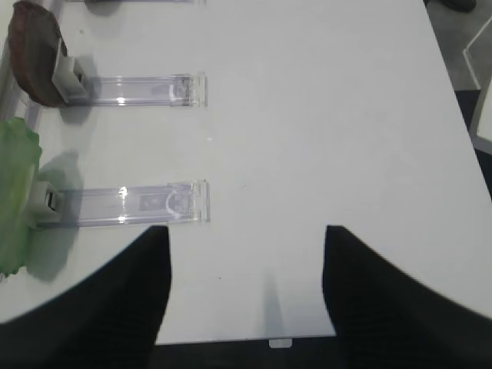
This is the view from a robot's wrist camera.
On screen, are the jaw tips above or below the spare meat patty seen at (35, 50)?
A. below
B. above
A.
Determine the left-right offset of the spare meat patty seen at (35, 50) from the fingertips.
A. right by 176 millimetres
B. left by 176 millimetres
B.
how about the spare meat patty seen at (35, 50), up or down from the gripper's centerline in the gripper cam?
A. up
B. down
A.
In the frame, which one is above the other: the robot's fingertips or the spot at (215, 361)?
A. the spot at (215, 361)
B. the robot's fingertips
B.
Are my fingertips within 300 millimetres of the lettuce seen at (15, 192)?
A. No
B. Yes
B.
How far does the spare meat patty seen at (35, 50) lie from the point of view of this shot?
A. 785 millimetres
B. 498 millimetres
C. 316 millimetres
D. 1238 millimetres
C.
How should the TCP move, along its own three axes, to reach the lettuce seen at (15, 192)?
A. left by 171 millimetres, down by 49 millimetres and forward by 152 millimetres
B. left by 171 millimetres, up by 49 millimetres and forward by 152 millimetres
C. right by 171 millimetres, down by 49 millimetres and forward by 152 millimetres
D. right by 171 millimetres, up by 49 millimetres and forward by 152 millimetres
A.
